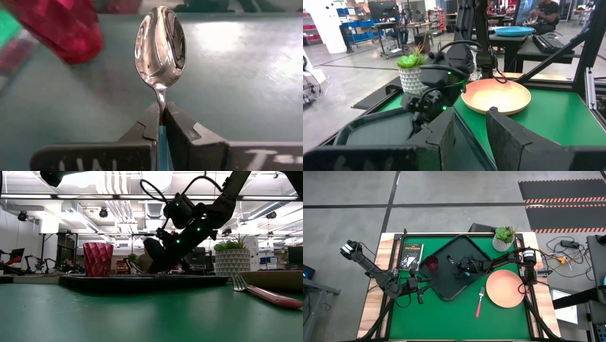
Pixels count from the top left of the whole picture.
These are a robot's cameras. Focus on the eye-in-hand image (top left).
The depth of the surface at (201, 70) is 164 mm.
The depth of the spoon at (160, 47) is 108 mm.
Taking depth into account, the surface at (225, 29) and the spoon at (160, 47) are 128 mm apart.
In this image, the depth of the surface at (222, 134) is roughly 125 mm.
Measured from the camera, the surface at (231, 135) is 123 mm away.
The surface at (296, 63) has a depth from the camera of 150 mm.
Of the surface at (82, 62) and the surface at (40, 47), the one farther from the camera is the surface at (40, 47).
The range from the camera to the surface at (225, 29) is 192 mm.
